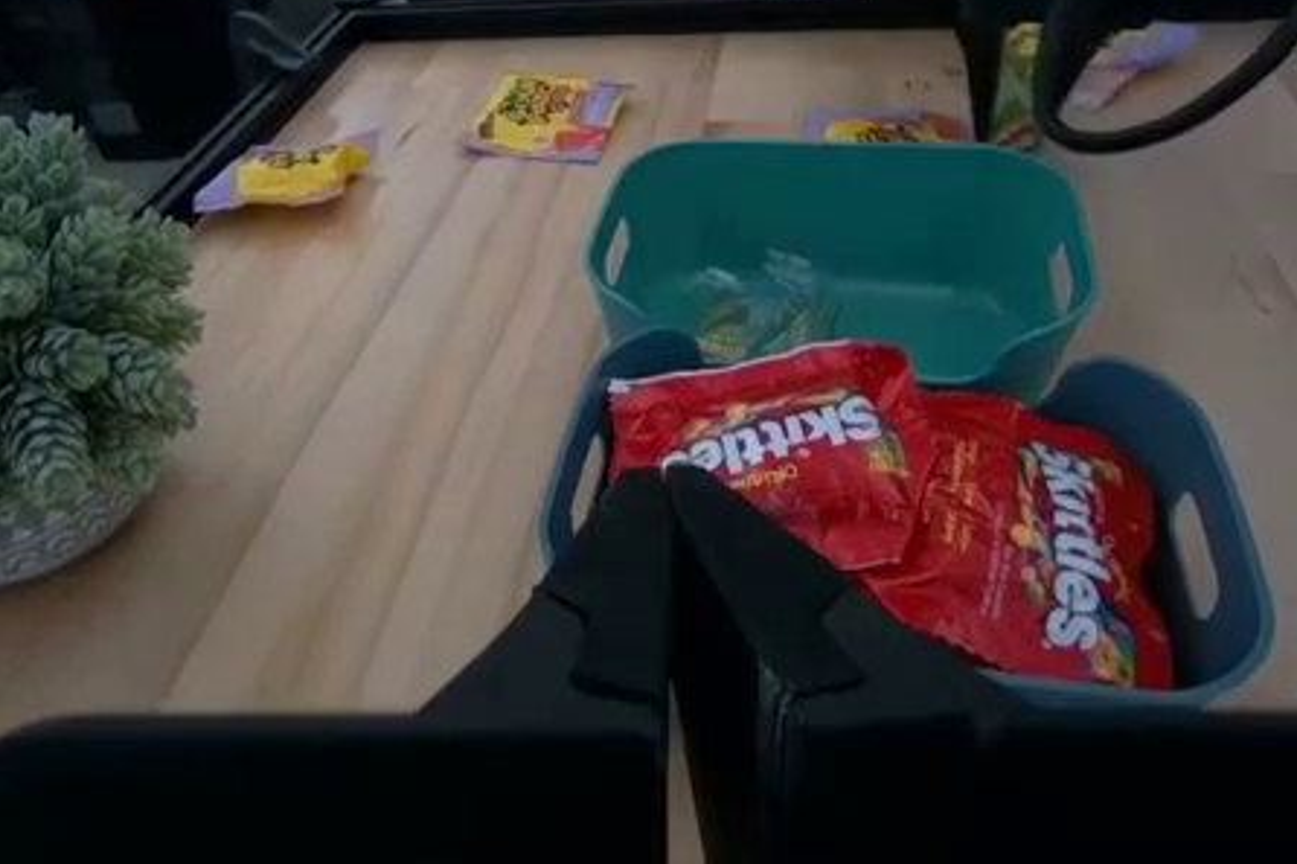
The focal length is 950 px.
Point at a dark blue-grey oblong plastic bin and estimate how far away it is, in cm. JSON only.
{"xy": [1109, 397], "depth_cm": 24.8}
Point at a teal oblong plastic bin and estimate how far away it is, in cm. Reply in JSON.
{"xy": [934, 225], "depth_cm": 34.8}
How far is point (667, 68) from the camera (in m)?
0.552
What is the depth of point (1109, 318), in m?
0.345
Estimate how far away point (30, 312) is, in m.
0.245
